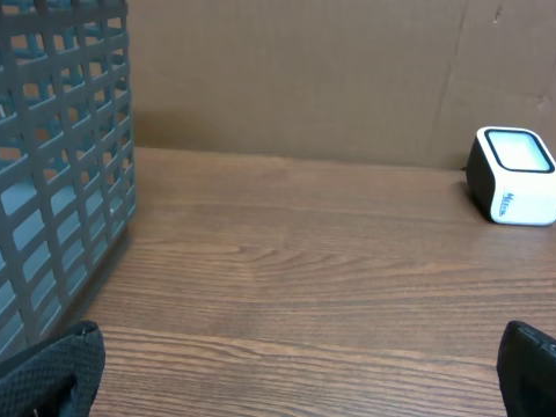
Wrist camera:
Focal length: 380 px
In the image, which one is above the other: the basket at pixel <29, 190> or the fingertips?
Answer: the basket at pixel <29, 190>
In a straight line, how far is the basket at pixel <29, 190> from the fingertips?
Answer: 19.0 cm
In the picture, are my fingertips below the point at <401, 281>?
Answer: yes
